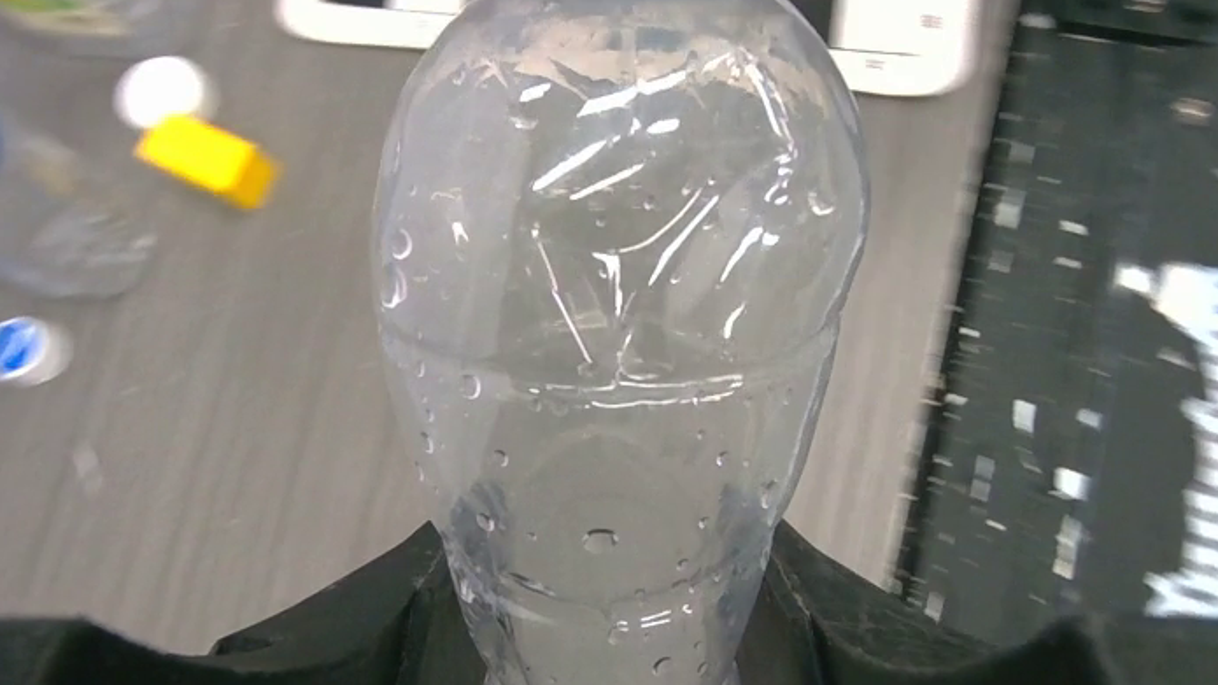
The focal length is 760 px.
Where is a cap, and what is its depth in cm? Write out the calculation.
Location: (23, 351)
Edges: (19, 383), (27, 317)
Size in the image = sqrt((27 - 19)^2 + (383 - 317)^2) = 66 px
Physical size: about 3.2 cm
Depth = focal length * physical size / size in the image = 760 * 3.2 / 66 = 36.8 cm
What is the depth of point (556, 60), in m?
0.07
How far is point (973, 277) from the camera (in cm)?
33.8
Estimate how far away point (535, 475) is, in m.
0.07
